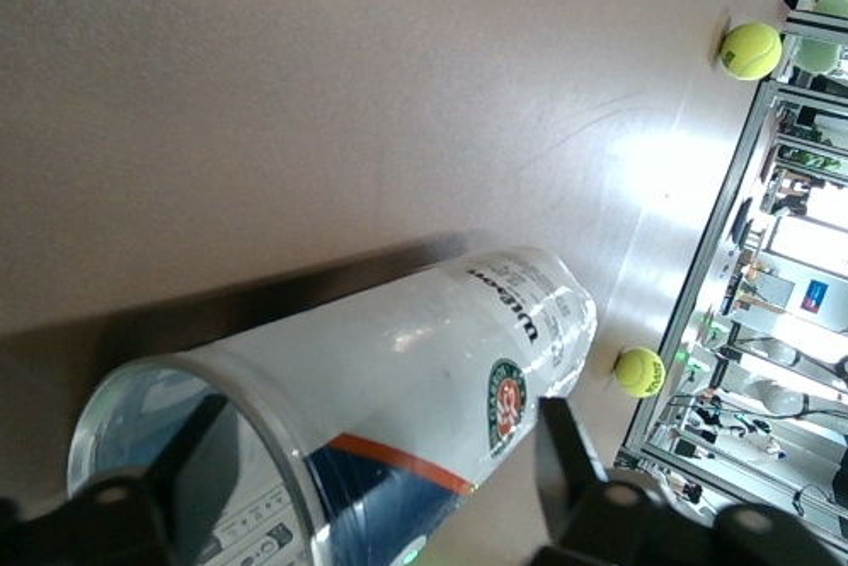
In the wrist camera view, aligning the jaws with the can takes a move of 0.1 cm left and 1.3 cm up.
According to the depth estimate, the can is 16.0 cm from the camera.
